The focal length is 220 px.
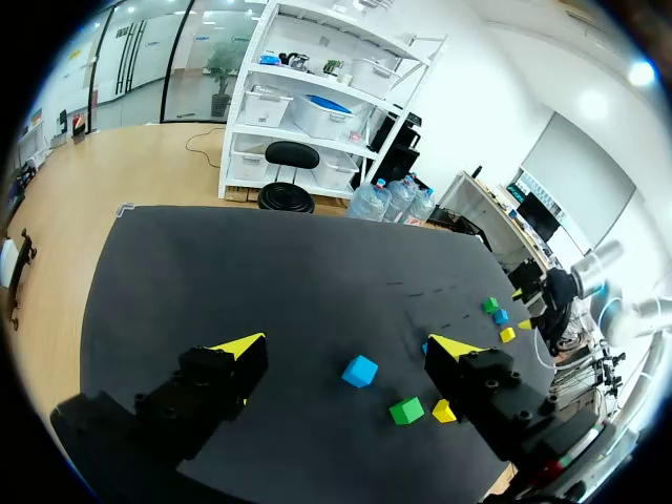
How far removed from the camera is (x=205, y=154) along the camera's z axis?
1681 mm

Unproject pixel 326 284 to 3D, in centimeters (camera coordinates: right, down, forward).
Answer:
(-3.2, 4.4, 35.5)

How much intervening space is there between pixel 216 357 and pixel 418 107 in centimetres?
239.6

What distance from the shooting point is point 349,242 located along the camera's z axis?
451 millimetres

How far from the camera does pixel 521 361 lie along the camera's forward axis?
0.422 metres

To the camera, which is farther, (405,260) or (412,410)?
(405,260)

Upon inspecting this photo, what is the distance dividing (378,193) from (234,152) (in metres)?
1.045

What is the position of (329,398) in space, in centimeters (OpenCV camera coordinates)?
(-2.1, 17.6, 23.4)

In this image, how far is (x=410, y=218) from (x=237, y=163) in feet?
5.086

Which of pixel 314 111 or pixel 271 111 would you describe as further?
pixel 314 111

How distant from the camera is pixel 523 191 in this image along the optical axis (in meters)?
2.479

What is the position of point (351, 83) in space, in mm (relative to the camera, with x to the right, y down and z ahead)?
(34, -1162, 1148)

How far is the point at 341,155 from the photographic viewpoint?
1.776 meters

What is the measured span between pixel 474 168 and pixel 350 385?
3.116 meters

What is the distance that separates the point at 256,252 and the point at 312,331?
15.4 centimetres

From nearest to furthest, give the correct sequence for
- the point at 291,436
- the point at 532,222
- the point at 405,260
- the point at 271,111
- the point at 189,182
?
the point at 291,436 < the point at 405,260 < the point at 271,111 < the point at 189,182 < the point at 532,222

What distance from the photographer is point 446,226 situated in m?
2.744

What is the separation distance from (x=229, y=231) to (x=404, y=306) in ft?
1.118

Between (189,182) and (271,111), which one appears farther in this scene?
(189,182)

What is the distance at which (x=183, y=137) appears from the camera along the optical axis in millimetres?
1755

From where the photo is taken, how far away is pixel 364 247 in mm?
461

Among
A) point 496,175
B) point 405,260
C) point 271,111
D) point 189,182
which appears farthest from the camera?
point 496,175

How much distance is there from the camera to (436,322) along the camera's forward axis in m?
0.398
